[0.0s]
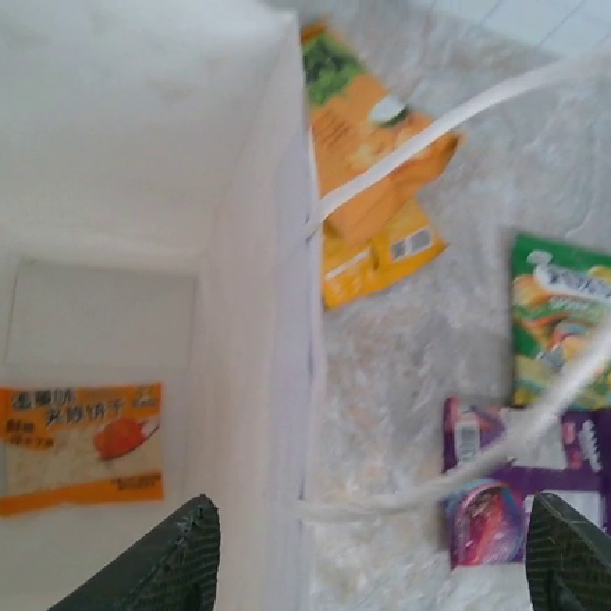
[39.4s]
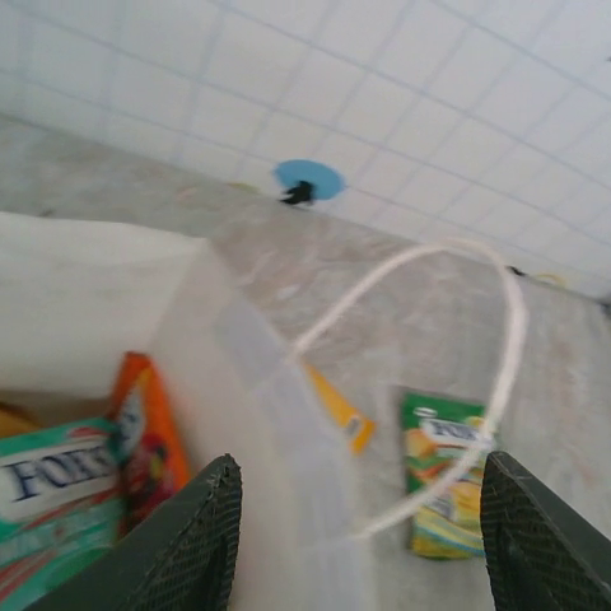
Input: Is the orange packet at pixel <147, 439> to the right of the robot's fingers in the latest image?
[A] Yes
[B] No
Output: [B]
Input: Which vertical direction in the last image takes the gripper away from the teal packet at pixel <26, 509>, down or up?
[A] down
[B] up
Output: [B]
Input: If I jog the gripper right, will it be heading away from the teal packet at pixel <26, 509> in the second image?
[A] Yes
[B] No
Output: [A]
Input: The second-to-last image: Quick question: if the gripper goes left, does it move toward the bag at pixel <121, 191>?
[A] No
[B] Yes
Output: [B]
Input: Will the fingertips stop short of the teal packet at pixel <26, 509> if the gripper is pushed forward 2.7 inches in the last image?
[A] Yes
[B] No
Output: [A]
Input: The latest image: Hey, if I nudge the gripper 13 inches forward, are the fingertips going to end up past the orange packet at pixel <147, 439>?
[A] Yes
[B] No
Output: [A]
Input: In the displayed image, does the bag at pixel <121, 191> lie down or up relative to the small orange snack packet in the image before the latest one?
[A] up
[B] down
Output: [A]
